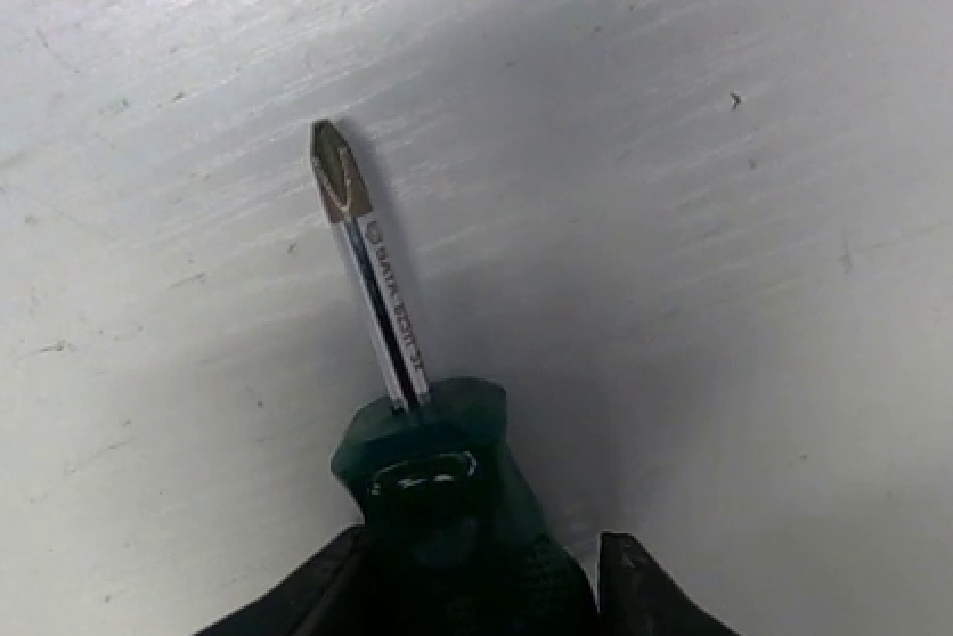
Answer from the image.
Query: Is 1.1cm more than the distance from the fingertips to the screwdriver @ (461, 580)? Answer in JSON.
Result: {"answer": false}
